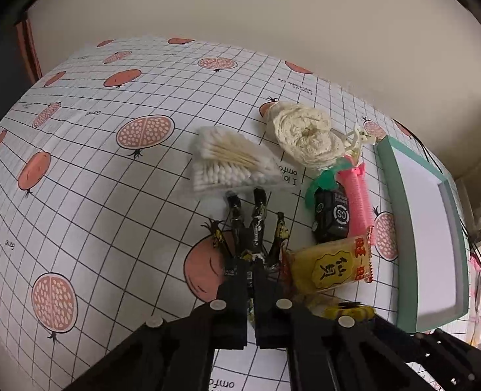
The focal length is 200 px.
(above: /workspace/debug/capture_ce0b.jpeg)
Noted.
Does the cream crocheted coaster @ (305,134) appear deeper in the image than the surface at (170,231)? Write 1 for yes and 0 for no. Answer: 1
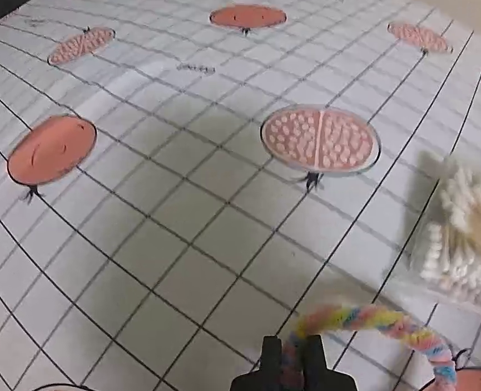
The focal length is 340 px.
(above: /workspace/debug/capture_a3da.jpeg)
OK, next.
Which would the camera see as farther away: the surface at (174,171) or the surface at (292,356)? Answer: The surface at (174,171).
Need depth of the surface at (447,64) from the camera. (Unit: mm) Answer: 271 mm.
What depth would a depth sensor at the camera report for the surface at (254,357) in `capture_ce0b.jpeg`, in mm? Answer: 121 mm.
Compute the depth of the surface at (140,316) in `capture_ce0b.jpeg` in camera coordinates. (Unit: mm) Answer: 124 mm.
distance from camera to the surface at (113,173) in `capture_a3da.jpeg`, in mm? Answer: 193 mm.
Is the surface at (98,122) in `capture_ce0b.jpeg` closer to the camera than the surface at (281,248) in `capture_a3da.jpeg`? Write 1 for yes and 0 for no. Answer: 0
